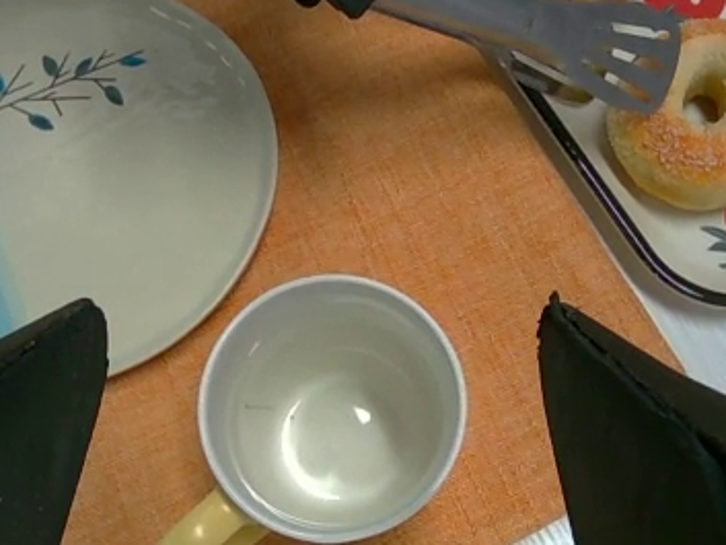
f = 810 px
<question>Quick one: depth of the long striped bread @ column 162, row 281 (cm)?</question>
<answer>Not in view</answer>
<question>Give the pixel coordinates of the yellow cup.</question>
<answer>column 334, row 406</answer>
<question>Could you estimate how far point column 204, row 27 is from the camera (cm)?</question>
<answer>39 cm</answer>
